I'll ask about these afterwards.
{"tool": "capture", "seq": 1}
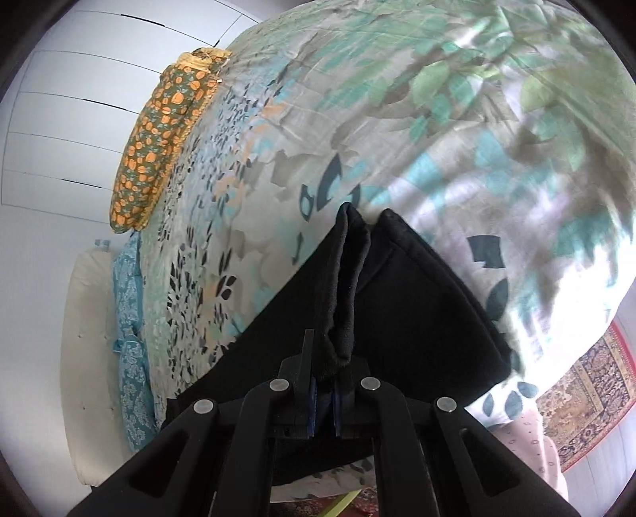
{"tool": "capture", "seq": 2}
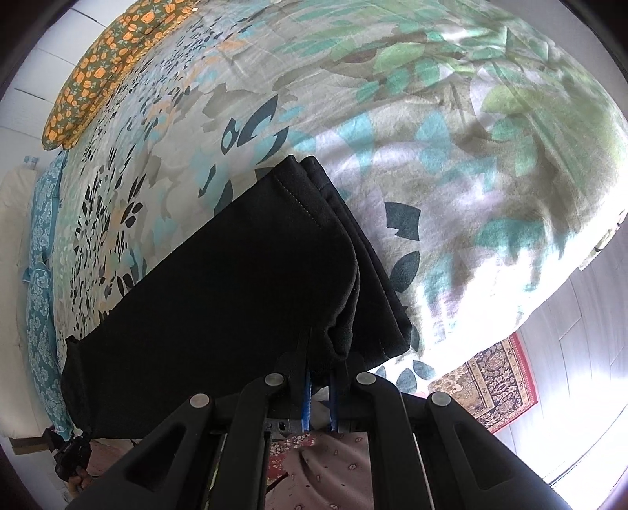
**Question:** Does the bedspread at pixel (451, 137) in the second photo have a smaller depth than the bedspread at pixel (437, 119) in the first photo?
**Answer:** Yes.

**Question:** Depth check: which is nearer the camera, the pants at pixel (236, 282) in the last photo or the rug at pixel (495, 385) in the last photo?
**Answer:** The pants.

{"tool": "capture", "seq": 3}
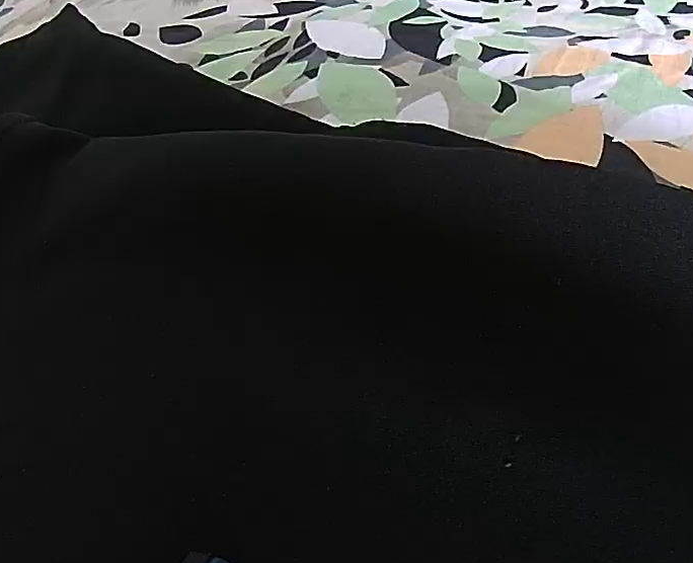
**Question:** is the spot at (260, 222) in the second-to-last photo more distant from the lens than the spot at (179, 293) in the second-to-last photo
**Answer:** No.

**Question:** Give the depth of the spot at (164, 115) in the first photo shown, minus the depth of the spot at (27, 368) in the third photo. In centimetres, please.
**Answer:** 52 centimeters.

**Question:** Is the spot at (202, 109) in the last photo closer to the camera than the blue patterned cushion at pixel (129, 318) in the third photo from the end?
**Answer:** Yes.

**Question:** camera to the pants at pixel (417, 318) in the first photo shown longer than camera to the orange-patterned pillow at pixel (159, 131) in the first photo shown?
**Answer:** No.

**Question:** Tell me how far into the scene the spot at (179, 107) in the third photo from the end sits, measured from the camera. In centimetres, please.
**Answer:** 68 centimeters.

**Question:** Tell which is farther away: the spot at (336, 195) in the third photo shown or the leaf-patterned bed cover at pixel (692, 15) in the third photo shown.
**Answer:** The leaf-patterned bed cover at pixel (692, 15) in the third photo shown.

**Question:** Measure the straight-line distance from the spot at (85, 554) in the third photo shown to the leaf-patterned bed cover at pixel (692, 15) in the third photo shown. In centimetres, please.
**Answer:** 29 centimeters.

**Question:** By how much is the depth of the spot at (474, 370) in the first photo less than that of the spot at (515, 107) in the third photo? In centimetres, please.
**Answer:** 9 centimeters.

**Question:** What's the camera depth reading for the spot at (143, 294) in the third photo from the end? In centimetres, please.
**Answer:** 95 centimeters.

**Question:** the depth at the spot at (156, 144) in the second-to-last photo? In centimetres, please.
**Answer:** 26 centimeters.

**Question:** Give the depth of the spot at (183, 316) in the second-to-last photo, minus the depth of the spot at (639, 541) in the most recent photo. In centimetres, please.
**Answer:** 7 centimeters.

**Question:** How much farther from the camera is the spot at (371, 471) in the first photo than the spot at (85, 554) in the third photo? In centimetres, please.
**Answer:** 4 centimeters.

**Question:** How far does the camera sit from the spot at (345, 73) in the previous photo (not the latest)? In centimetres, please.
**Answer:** 16 centimeters.

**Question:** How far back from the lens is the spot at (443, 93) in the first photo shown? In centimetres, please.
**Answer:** 14 centimeters.

